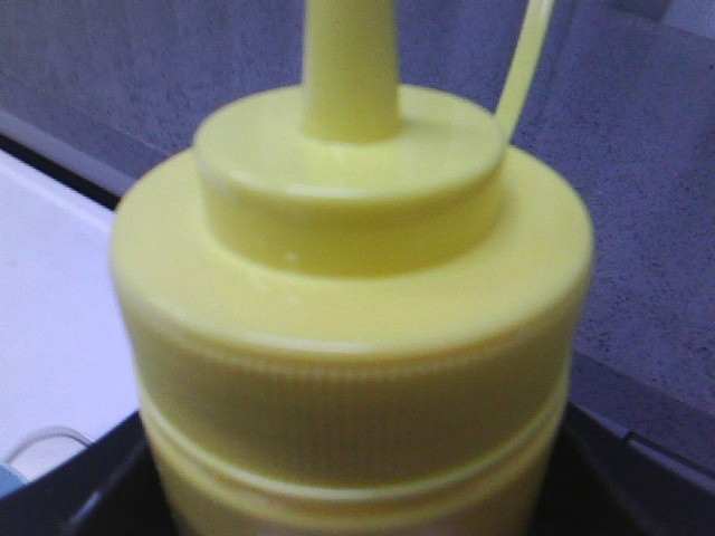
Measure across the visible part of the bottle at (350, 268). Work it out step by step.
Real size ≈ 5.5 cm
Opposite edges: (113, 268), (589, 268)
Size in the image = 589 − 113 = 476 px
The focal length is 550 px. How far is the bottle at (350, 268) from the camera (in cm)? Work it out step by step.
Depth = focal length × real size ÷ size in the image = 550 × 5.5 ÷ 476 = 6.4 cm
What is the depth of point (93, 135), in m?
0.415
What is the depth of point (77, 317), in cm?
38.7
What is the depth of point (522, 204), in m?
0.073
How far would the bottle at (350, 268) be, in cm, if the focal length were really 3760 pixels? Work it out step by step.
Depth = focal length × real size ÷ size in the image = 3760 × 5.5 ÷ 476 = 43.4 cm
